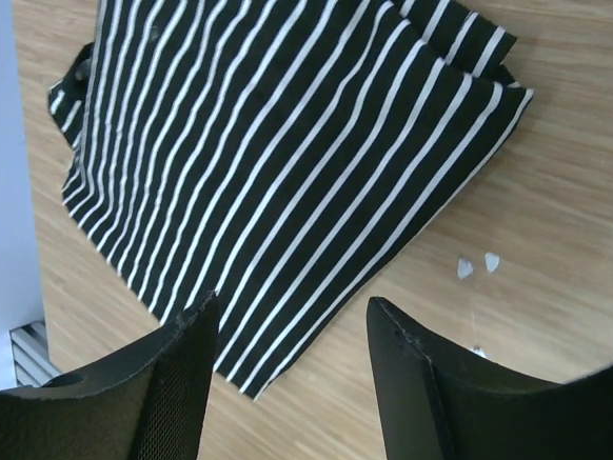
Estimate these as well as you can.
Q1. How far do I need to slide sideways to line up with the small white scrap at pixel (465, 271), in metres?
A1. 0.065 metres to the right.

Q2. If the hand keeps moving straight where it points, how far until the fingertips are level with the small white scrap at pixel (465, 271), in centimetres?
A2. I'd say 1.5 centimetres.

